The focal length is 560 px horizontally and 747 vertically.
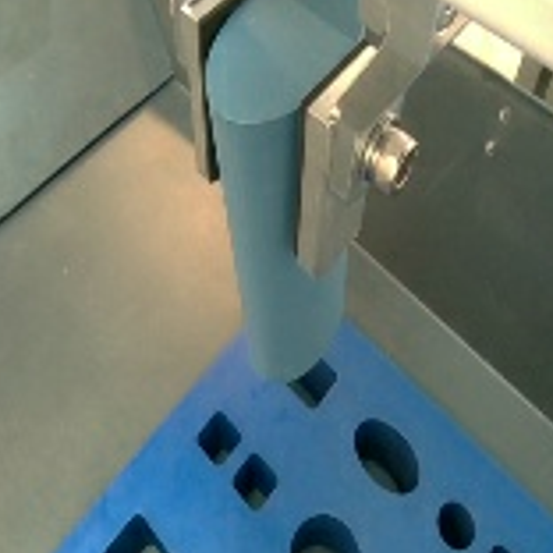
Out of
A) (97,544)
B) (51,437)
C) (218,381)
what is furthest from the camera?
(51,437)

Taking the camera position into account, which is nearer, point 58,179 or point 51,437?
point 51,437

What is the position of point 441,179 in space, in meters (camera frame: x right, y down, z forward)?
(0.120, -0.053, 0.414)

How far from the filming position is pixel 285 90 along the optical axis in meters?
0.115

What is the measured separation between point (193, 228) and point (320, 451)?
8.39 inches

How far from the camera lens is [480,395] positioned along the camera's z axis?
437 mm

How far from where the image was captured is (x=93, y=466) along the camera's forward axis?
39.8 centimetres

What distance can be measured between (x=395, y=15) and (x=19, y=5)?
1.523 ft

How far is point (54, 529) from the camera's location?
37.6 cm

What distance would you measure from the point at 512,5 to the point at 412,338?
0.402 m

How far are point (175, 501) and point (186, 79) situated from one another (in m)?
0.357

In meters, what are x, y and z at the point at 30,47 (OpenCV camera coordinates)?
(-0.219, -0.153, 0.485)

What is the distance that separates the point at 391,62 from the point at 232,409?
0.283 metres

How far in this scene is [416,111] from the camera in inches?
16.09

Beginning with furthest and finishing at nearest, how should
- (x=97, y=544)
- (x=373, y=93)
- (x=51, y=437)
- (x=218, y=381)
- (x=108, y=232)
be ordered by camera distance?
1. (x=108, y=232)
2. (x=51, y=437)
3. (x=218, y=381)
4. (x=97, y=544)
5. (x=373, y=93)

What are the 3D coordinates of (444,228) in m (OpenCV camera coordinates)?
(0.127, -0.027, 0.429)

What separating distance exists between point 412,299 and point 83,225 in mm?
298

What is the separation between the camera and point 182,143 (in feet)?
1.806

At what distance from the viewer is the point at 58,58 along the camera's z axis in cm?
50.4

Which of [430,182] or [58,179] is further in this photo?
[58,179]

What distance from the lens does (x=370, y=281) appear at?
482mm

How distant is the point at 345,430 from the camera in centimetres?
36.5

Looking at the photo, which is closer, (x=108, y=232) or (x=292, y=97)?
(x=292, y=97)
